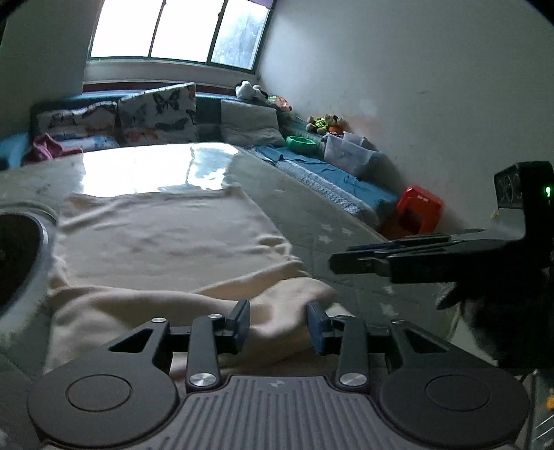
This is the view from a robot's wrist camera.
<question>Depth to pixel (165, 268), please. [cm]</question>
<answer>23.7 centimeters</answer>
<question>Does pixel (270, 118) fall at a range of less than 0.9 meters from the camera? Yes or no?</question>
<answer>no</answer>
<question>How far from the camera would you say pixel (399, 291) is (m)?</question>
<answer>0.308 meters</answer>
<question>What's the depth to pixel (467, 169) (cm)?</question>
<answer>147.9 centimeters</answer>
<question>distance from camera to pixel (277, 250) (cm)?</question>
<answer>30.4 centimeters</answer>
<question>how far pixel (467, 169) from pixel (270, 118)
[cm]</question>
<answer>173.3 centimeters</answer>
